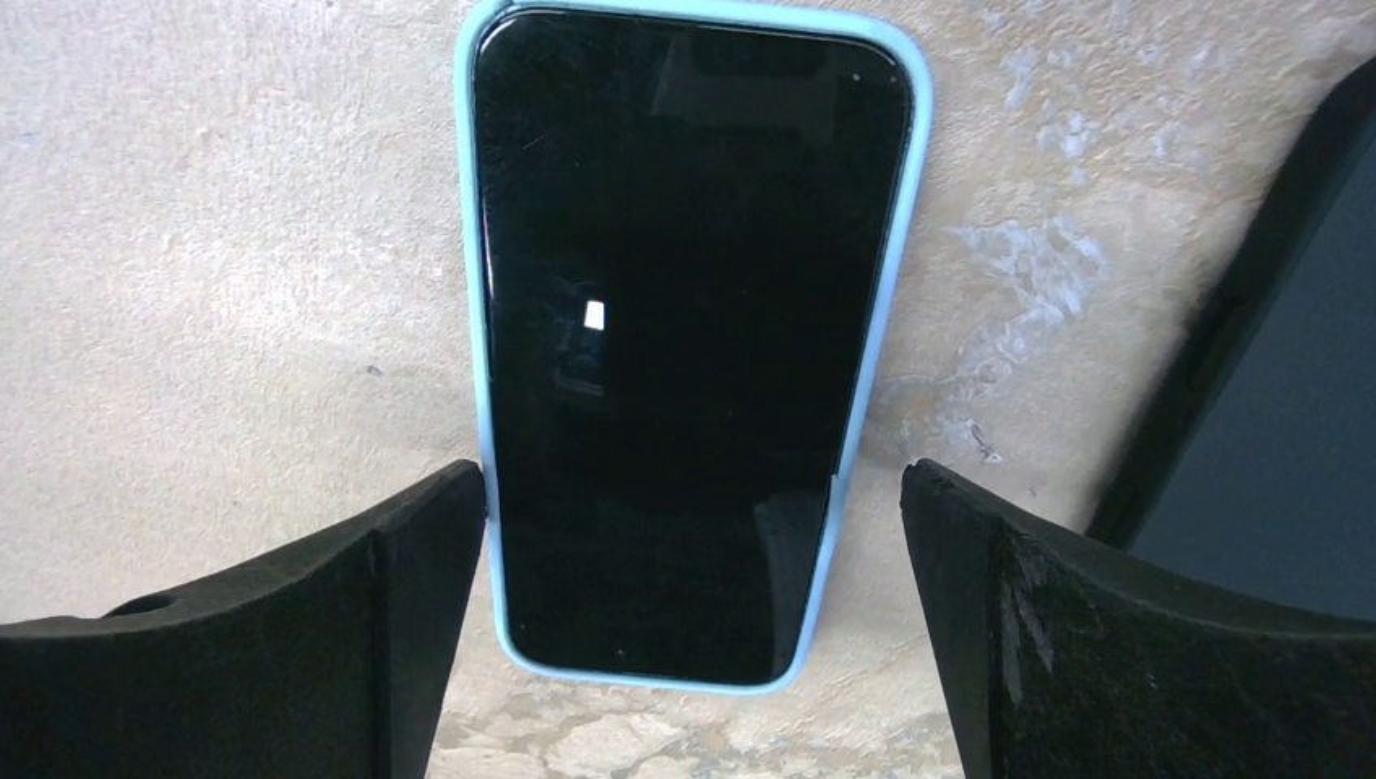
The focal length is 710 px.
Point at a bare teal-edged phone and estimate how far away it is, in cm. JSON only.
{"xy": [695, 133], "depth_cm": 11.2}
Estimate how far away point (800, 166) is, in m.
0.114
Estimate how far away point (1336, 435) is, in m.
0.135
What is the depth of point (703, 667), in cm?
17.2
